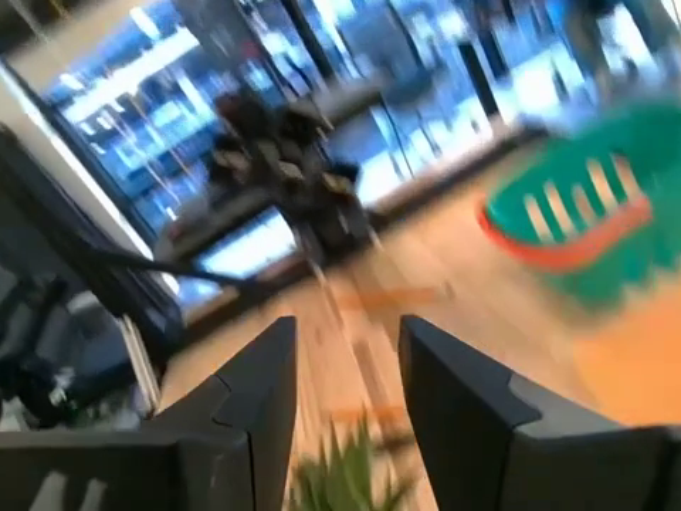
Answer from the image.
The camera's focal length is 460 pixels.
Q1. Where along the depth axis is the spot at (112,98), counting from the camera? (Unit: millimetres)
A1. 3386 millimetres

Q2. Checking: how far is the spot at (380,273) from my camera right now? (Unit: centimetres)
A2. 67.2 centimetres

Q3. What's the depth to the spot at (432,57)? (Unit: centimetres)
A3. 325.9 centimetres

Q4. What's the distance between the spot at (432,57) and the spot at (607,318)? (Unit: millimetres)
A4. 3222 millimetres

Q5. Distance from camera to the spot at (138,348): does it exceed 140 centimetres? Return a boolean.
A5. false

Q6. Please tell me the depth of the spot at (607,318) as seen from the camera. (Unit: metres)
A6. 0.407 metres

